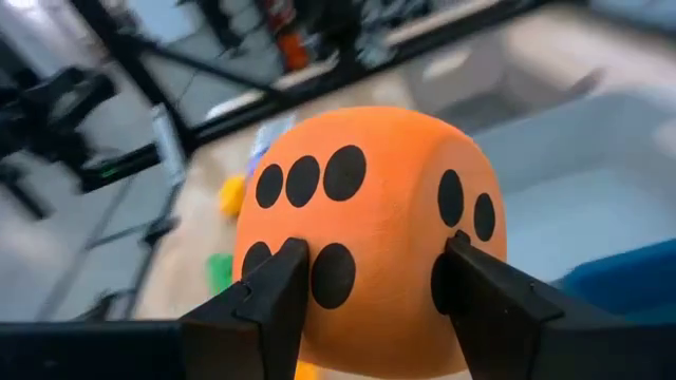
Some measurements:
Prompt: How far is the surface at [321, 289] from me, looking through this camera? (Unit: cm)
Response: From the lens, the surface at [321, 289] is about 8.9 cm away.

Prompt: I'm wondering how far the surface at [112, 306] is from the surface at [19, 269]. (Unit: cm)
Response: Measured in 3D, the distance from the surface at [19, 269] to the surface at [112, 306] is 277.4 cm.

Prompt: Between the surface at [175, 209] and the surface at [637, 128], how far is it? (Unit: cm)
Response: The segment joining the surface at [637, 128] and the surface at [175, 209] has a length of 58.6 cm.

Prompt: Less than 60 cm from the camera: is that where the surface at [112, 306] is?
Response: Yes.

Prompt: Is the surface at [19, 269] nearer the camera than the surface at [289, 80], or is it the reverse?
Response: Out of the surface at [19, 269] and the surface at [289, 80], closest to the camera is the surface at [289, 80].

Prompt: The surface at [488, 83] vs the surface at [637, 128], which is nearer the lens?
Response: Of the surface at [488, 83] and the surface at [637, 128], nearest the camera position is the surface at [637, 128].

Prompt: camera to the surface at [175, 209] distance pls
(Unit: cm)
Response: The distance between the lens and the surface at [175, 209] is 55.2 cm.

